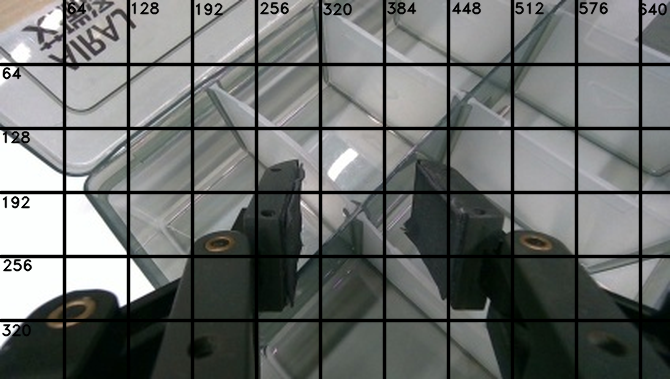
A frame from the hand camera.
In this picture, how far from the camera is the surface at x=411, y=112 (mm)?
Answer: 127
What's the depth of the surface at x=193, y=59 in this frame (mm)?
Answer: 172
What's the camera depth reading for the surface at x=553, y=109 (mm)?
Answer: 138
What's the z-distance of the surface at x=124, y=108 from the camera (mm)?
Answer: 164
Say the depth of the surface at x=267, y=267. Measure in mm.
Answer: 70
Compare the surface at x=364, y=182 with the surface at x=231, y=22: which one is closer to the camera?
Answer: surface at x=364, y=182
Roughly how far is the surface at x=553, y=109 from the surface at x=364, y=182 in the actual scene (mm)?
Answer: 83
